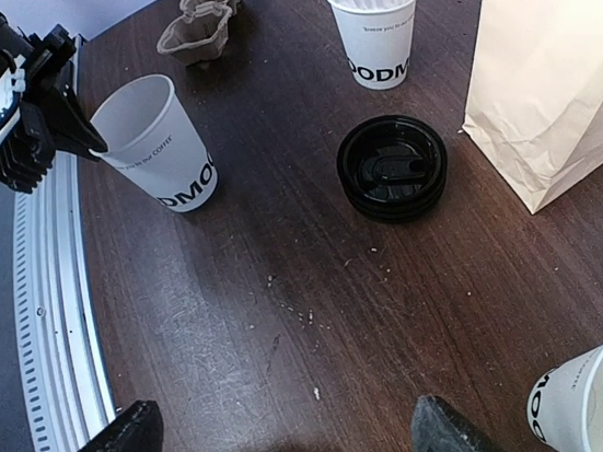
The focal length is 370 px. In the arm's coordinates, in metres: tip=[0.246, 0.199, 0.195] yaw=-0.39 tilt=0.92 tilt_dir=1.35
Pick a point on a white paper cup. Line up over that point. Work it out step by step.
White paper cup: at (158, 150)
Where the gripper would land: (342, 410)
Gap right in the image ≈ -0.115 m
Gap up in the image ≈ 0.183 m
Image right, in the arm's axes = (cos(yaw), sin(yaw)) = (cos(-0.39), sin(-0.39)) = (0.925, -0.380)
Image up, in the arm's axes = (-sin(yaw), cos(yaw)) = (0.380, 0.925)
Move = gap right × image right + gap up × image up = -0.115 × (0.925, -0.380) + 0.183 × (0.380, 0.925) = (-0.037, 0.213) m
Target = tip + move = (0.246, 0.199) + (-0.037, 0.213) = (0.209, 0.412) m
Distance to move = √((-0.037)² + 0.213²) = 0.216 m
Lined up before moving (within 0.02 m)? 0.216 ≥ 0.02, so no
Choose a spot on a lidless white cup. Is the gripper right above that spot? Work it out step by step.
Lidless white cup: at (576, 408)
Where the gripper would land: (342, 410)
Gap right in the image ≈ 0.133 m
Gap up in the image ≈ -0.019 m
Image right, in the arm's axes = (cos(yaw), sin(yaw)) = (cos(-0.39), sin(-0.39)) = (0.925, -0.380)
Image up, in the arm's axes = (-sin(yaw), cos(yaw)) = (0.380, 0.925)
Move = gap right × image right + gap up × image up = 0.133 × (0.925, -0.380) + (-0.019) × (0.380, 0.925) = (0.116, -0.068) m
Target = tip + move = (0.246, 0.199) + (0.116, -0.068) = (0.362, 0.131) m
Distance to move = √(0.116² + (-0.068)²) = 0.134 m
Lined up (within 0.02 m)? 0.134 ≥ 0.02, so no
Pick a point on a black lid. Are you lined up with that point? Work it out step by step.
Black lid: at (391, 161)
Where the gripper would land: (342, 410)
Gap right in the image ≈ 0.060 m
Gap up in the image ≈ 0.191 m
Image right, in the arm's axes = (cos(yaw), sin(yaw)) = (cos(-0.39), sin(-0.39)) = (0.925, -0.380)
Image up, in the arm's axes = (-sin(yaw), cos(yaw)) = (0.380, 0.925)
Move = gap right × image right + gap up × image up = 0.060 × (0.925, -0.380) + 0.191 × (0.380, 0.925) = (0.128, 0.154) m
Target = tip + move = (0.246, 0.199) + (0.128, 0.154) = (0.374, 0.353) m
Distance to move = √(0.128² + 0.154²) = 0.200 m
Lined up (within 0.02 m)? 0.200 ≥ 0.02, so no
